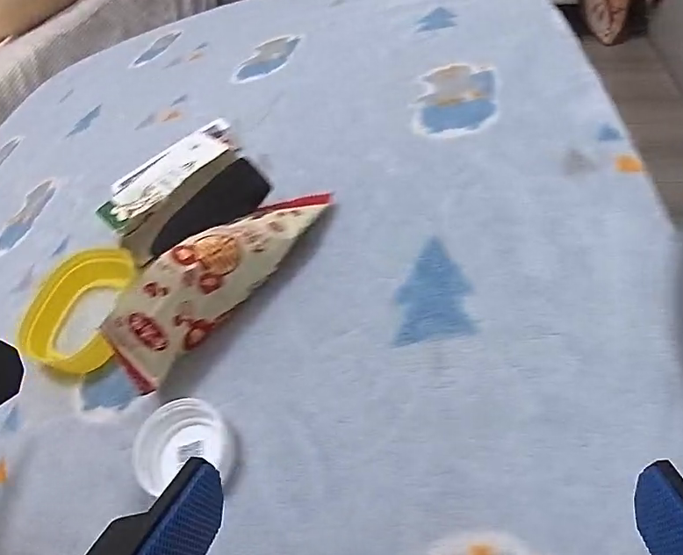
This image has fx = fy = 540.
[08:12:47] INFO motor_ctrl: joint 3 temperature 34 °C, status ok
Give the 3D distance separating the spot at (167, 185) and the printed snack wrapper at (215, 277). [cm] About 9.4 centimeters.
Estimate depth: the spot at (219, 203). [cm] About 24.4 centimeters.
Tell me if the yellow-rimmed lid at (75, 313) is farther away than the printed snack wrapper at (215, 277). Yes.
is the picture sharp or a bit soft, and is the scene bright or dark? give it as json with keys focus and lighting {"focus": "a bit soft", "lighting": "bright"}
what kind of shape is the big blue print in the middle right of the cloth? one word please tree
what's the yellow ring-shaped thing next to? it's next to the cream and red snack bag.
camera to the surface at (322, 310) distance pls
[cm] About 22.5 centimeters.
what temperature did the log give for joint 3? 34 °C
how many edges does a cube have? 12 edges
